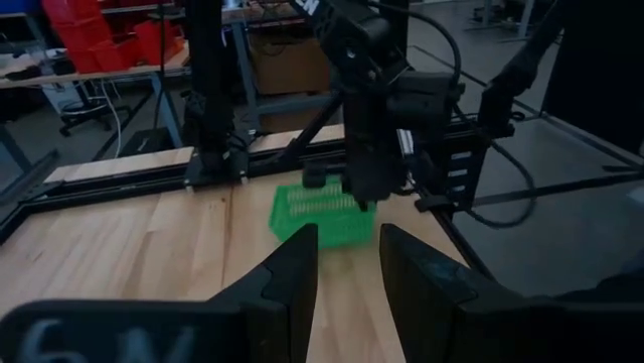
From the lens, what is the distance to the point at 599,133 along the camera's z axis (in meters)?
2.254

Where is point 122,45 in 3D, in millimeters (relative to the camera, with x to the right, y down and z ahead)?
(-1127, -775, 1803)

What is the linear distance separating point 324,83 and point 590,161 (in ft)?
6.058

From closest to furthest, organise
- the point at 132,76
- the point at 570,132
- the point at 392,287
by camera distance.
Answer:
the point at 392,287
the point at 132,76
the point at 570,132

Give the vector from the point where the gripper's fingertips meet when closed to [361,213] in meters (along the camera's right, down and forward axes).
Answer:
(0.045, 0.023, 0.370)

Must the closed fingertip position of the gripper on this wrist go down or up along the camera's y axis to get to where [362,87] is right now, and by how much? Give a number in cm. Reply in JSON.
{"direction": "up", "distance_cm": 12.9}

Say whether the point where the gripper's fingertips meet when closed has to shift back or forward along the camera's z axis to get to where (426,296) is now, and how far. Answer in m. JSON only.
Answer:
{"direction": "back", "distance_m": 0.037}

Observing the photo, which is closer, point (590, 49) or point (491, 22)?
point (590, 49)

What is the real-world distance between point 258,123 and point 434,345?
225.6cm

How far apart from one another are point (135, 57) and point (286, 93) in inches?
37.19

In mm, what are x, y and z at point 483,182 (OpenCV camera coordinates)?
(989, -18, 2014)

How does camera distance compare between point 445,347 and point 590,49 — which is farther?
point 590,49

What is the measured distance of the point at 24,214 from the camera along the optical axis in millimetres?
615

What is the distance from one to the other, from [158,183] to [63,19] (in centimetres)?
168.6

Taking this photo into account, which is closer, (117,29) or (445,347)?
(445,347)

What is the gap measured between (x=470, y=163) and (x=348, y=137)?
1.473ft

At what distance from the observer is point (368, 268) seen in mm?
455

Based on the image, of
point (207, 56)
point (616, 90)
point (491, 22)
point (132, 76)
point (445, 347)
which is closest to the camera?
point (445, 347)

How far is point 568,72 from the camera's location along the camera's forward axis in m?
2.378

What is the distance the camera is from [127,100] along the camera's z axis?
359.9 cm

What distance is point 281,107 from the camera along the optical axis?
2244 millimetres

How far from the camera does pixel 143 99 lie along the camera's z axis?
137.72 inches

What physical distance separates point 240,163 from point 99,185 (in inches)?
11.84

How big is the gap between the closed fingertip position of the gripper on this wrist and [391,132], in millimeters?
299

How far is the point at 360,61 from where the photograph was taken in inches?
13.91

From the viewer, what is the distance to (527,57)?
619 millimetres

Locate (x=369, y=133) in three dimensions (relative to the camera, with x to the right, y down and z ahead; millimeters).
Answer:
(55, -61, 391)
